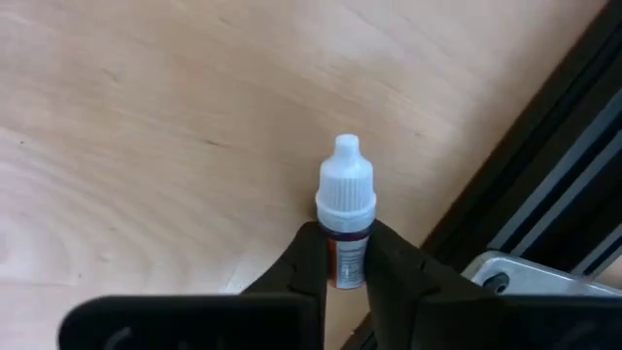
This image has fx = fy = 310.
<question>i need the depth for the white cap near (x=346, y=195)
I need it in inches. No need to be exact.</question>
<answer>Its depth is about 3 inches.</answer>
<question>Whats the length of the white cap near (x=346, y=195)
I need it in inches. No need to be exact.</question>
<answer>Around 1 inch long.</answer>
